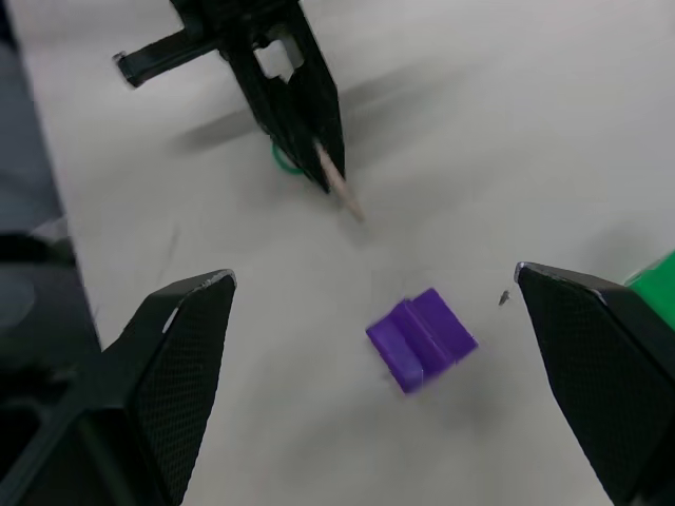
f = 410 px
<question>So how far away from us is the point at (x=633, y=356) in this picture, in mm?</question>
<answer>Close to 62 millimetres.</answer>
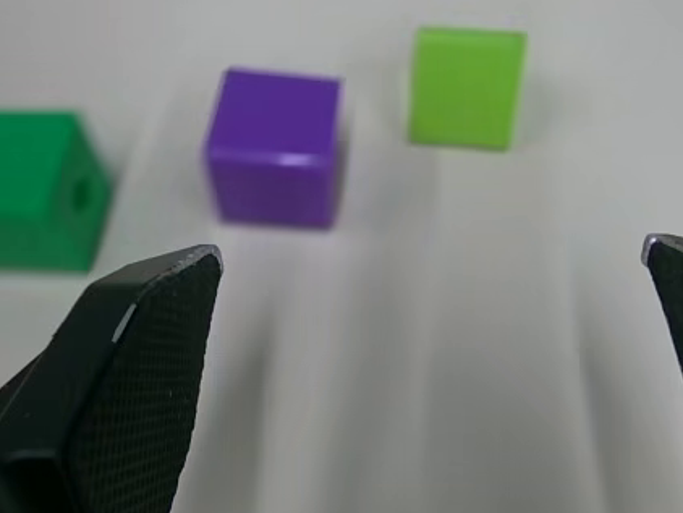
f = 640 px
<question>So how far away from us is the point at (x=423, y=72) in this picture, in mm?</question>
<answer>Close to 165 millimetres.</answer>
